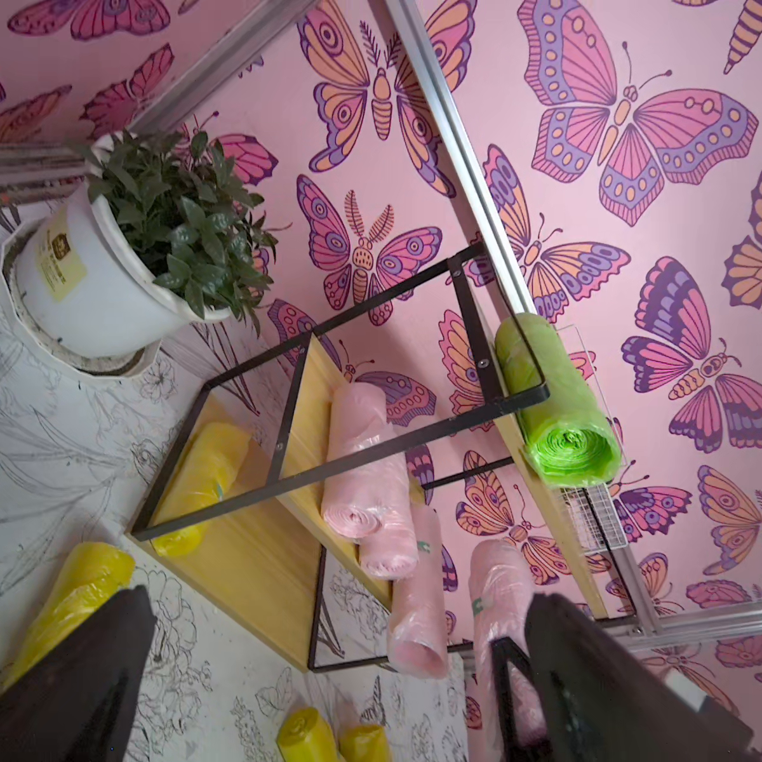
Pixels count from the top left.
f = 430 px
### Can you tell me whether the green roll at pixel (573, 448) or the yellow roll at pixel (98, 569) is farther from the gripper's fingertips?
The yellow roll

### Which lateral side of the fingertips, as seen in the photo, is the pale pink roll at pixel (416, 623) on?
Right

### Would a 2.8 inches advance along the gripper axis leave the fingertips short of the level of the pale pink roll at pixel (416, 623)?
Yes

